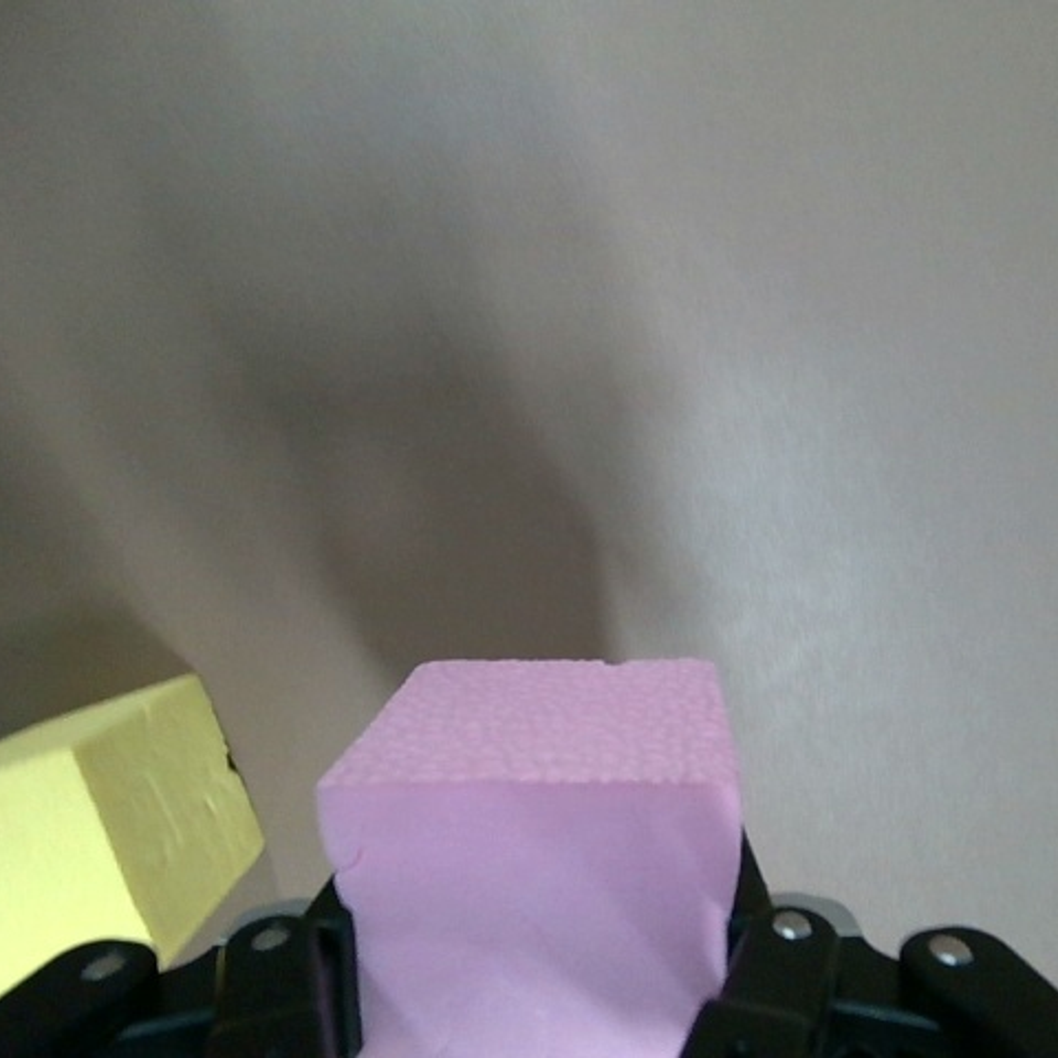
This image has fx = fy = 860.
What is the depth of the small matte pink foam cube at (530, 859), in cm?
11.9
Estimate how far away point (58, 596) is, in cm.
25.0
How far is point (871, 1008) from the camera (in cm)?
10.3
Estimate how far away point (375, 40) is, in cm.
23.0
